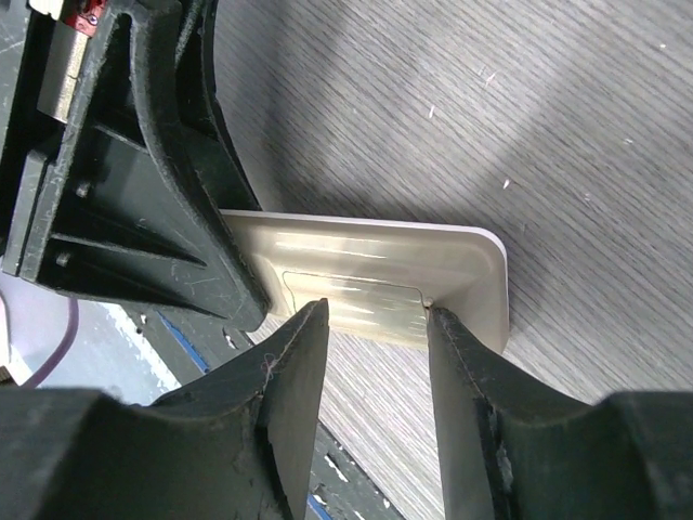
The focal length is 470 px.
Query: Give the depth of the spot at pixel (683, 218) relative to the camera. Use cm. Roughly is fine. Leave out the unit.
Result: 12
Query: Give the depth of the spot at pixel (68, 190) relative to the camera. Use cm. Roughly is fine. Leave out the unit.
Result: 14
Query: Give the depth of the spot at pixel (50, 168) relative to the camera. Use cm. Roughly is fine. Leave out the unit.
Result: 14
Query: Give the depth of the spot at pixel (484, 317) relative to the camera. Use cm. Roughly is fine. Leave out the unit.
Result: 15
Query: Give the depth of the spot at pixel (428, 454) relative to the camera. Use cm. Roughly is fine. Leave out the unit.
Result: 21
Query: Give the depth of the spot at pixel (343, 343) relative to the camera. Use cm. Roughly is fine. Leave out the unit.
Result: 22
